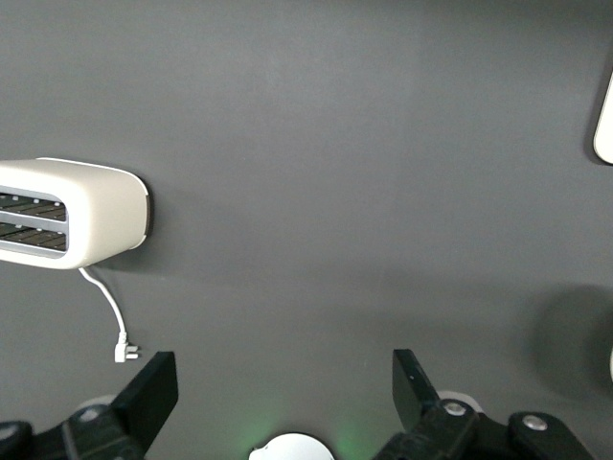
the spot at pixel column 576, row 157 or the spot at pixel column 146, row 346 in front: spot at pixel column 576, row 157
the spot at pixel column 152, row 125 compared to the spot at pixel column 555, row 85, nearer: spot at pixel column 555, row 85
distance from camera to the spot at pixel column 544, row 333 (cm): 60.1
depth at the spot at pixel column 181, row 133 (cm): 60.1
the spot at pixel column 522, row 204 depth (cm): 56.4
